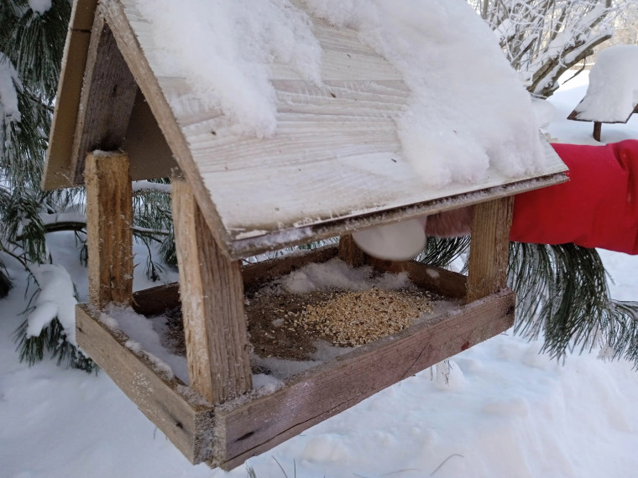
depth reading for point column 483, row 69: 78.4 centimetres
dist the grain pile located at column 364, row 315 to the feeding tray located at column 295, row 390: 22.4 centimetres
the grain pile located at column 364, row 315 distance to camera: 87.5 centimetres
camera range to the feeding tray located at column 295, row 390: 66.9 centimetres
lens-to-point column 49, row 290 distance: 119.1 centimetres
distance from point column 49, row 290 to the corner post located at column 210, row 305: 66.8 centimetres
